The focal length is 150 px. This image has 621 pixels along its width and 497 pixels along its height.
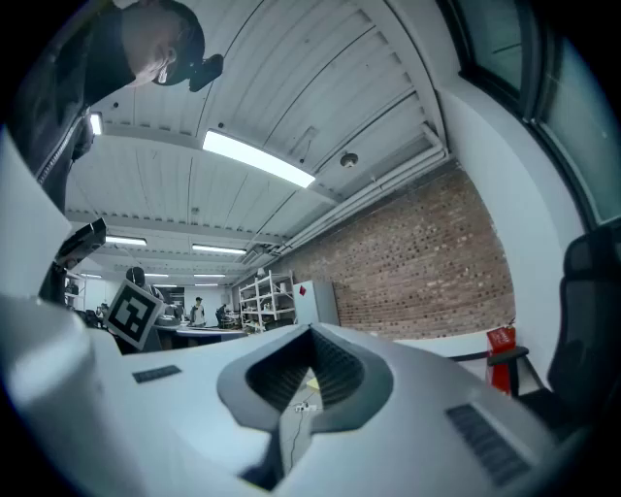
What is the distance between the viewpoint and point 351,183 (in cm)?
220.1

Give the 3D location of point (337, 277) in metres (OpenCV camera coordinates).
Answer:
(0.463, 0.474, 2.624)

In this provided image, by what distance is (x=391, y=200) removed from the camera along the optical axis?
198.0cm

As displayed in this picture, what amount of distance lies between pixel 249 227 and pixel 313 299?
1964 millimetres

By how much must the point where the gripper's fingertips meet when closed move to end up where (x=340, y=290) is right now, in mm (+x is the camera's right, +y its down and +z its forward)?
(514, 657, 2445)

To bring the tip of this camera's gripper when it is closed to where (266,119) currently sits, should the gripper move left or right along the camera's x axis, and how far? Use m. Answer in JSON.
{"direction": "left", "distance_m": 0.425}

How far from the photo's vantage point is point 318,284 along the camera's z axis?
2357 mm

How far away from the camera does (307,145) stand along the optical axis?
1.440m

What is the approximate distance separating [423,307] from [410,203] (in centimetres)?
141.0

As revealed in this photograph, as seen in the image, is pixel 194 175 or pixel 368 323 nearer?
pixel 194 175

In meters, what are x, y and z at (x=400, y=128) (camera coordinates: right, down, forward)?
(1.053, -1.465, 1.278)

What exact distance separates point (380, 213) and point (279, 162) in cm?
163.3

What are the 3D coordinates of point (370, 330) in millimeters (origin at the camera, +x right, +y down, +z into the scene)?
(914, 1244, 2041)

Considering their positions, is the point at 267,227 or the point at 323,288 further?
the point at 267,227

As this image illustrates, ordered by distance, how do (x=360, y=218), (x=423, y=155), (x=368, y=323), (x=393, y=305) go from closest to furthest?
(x=423, y=155)
(x=393, y=305)
(x=368, y=323)
(x=360, y=218)

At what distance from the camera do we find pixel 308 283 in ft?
7.594

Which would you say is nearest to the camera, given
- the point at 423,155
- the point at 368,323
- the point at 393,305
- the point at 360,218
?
the point at 423,155

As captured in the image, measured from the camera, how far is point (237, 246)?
3663 mm

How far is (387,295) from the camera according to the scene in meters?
1.926

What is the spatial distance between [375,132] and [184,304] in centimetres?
687.2

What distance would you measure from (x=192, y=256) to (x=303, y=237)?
333.2 centimetres

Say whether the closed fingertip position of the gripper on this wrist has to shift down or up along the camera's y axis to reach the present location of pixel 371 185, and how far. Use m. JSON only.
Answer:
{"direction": "up", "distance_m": 0.936}

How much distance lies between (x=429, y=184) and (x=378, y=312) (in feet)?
6.413

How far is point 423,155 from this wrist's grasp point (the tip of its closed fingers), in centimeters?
208.6

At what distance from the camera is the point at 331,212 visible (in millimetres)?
2289

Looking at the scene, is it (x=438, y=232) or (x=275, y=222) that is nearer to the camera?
(x=438, y=232)

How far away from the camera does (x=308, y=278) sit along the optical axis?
3.195 meters
